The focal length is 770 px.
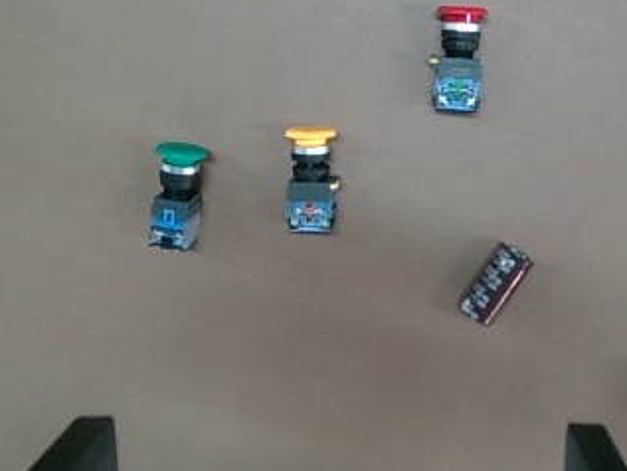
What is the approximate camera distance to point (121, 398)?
2.202 ft

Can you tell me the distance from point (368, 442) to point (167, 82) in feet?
1.100

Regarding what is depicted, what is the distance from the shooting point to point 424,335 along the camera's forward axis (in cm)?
62.4

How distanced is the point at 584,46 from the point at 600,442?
19.22 inches

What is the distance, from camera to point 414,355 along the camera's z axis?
2.061ft

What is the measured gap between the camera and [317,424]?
652 millimetres

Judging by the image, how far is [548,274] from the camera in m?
0.599

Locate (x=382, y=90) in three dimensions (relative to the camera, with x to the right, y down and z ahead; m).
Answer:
(0.054, -0.114, 0.588)

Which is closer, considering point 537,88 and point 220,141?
point 537,88

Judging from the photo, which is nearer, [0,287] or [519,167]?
[519,167]

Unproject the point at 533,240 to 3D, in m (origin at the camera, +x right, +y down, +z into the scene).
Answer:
(0.174, 0.004, 0.595)

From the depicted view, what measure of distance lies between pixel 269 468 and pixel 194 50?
0.349m

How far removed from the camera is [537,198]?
58.8cm

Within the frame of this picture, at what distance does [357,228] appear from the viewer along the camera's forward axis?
24.15 inches

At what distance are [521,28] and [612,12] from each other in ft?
0.231

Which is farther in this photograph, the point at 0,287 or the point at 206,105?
the point at 0,287

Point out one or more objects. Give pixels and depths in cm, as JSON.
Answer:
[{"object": "small dark block", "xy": [497, 280], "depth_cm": 58.1}]

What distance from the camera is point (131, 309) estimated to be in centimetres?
65.4
